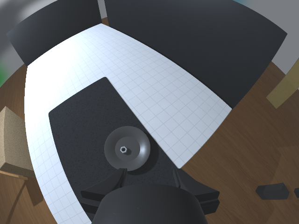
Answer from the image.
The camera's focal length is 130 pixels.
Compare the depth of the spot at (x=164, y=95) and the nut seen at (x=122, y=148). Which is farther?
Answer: spot at (x=164, y=95)
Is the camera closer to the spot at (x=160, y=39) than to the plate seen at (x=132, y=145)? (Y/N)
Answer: N
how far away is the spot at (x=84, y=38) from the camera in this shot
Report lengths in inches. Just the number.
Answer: 31.9
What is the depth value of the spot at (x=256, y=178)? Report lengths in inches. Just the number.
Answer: 38.7
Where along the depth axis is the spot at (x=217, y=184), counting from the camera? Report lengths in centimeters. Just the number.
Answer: 102.8
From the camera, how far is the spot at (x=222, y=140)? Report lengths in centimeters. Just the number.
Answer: 126.7
